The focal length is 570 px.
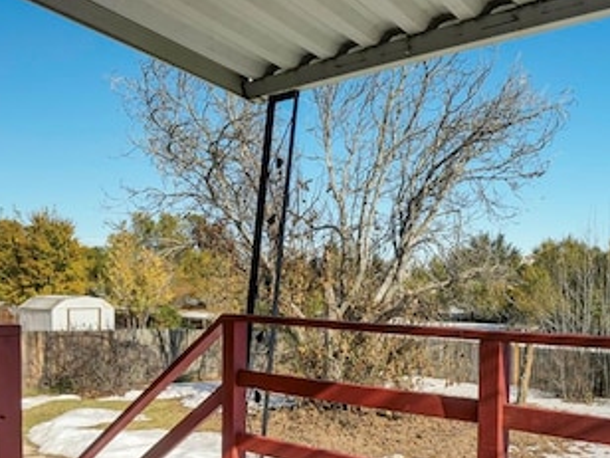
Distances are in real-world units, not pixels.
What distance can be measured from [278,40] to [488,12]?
105 cm

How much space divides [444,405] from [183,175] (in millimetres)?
7666

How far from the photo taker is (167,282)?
1549cm

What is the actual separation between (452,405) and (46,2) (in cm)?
230

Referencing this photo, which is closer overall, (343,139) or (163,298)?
(343,139)

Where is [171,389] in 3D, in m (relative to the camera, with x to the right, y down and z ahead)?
(-2.41, 2.99, 10.67)

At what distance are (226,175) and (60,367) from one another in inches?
218

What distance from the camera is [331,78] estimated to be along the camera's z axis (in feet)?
10.3

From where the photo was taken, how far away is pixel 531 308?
34.0ft

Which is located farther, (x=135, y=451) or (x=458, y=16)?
(x=135, y=451)

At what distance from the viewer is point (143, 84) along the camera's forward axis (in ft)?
31.2

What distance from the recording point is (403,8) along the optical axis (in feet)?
8.62

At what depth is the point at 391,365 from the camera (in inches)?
305

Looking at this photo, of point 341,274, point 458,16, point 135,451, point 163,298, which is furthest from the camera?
point 163,298

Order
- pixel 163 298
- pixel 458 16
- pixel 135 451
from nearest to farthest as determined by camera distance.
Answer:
pixel 458 16 < pixel 135 451 < pixel 163 298

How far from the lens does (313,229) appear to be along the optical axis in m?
8.25

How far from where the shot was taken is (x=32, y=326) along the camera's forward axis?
15940 millimetres

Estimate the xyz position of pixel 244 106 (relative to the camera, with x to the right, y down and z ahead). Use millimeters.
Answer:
(-823, -1756, 8826)

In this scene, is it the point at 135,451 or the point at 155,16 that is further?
the point at 135,451

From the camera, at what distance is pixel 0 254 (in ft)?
65.3

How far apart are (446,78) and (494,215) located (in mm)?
2085

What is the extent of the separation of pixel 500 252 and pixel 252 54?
6260 mm

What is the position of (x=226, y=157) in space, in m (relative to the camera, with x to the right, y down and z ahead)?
(-1.09, -1.00, 8.76)
